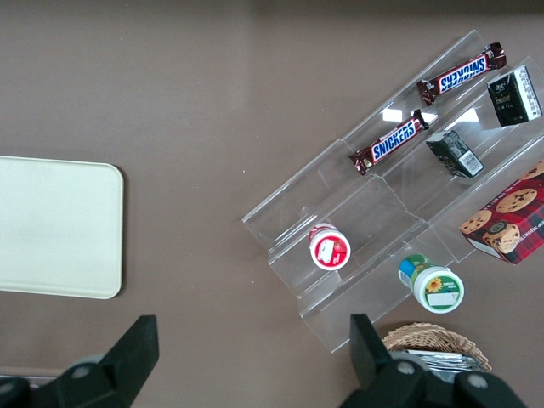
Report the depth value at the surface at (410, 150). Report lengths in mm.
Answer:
Somewhere near 579mm.
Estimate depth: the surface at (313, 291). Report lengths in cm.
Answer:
It's about 56.9cm away.
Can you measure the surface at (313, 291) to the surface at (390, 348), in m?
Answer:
0.175m or so.
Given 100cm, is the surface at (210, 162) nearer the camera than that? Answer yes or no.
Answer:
yes
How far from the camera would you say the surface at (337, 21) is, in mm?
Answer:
I'd estimate 569mm.
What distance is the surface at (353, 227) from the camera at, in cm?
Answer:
I'd estimate 60.8cm.
